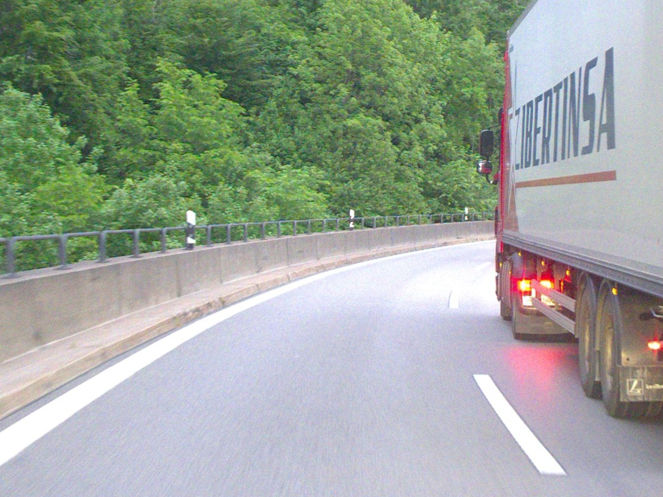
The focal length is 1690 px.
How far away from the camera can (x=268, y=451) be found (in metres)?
10.7

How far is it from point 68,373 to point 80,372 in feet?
1.54

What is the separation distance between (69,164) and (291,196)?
1061 cm

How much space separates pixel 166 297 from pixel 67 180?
46.4 metres

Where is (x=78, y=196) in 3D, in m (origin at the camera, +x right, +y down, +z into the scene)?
(-10.46, -2.11, 69.79)

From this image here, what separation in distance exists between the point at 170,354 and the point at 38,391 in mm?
4874

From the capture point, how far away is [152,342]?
18.6 metres

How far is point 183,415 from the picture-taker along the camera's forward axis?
12.7m

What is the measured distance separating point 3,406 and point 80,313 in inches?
262

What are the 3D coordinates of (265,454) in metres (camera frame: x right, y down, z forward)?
(-0.42, 1.29, 10.64)

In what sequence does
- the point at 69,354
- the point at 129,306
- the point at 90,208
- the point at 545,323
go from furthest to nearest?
the point at 90,208 > the point at 129,306 > the point at 545,323 > the point at 69,354

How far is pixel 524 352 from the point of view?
19.1 meters

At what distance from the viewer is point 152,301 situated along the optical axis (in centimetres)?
2298

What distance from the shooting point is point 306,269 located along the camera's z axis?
127ft

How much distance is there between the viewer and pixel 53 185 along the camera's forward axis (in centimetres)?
7141

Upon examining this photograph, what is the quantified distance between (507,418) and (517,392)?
199 cm

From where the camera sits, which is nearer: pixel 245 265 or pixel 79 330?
pixel 79 330

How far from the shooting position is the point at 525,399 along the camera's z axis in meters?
14.3

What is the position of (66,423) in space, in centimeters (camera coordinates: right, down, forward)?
(-187, 123, 1198)

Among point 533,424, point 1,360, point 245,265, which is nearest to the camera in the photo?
point 533,424

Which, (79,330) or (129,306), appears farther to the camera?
(129,306)

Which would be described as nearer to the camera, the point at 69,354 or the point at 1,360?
the point at 1,360

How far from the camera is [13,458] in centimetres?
1026
